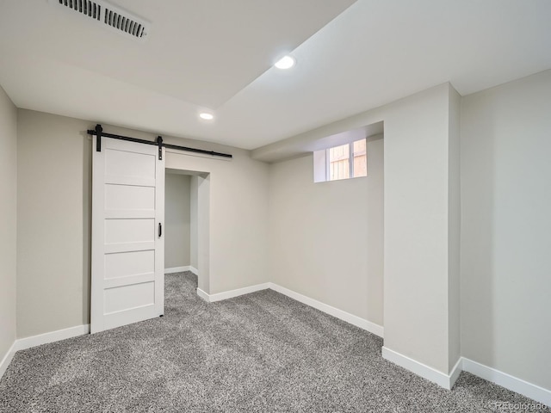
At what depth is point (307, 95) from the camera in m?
2.10

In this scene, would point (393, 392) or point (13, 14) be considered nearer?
point (13, 14)

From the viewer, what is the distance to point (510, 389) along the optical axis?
185 centimetres

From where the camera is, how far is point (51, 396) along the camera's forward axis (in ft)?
5.82

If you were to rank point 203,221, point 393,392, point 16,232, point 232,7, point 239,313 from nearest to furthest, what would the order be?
1. point 232,7
2. point 393,392
3. point 16,232
4. point 239,313
5. point 203,221

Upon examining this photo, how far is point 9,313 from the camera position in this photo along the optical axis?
220 centimetres

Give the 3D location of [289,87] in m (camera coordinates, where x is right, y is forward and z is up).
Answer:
(0.12, 1.97, 0.97)

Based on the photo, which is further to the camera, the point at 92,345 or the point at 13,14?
the point at 92,345

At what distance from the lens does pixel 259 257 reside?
422 centimetres

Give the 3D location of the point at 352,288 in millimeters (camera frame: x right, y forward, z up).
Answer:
(952, 2994, -1016)

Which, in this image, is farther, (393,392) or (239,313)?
(239,313)

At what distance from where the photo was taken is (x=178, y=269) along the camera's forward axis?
17.7 ft

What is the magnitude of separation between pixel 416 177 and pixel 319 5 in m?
1.55

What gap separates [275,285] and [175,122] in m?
2.94

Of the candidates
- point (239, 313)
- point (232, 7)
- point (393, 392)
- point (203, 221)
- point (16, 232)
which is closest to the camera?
point (232, 7)

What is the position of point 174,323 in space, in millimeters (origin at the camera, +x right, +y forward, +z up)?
(-1233, 2955, -1422)

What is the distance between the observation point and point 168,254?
208 inches

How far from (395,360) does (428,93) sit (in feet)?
7.62

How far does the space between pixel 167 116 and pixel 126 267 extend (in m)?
1.86

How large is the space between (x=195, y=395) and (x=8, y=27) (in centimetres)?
248

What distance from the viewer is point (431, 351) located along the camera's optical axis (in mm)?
1953

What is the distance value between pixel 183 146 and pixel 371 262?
2889 mm

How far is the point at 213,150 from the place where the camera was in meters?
3.70
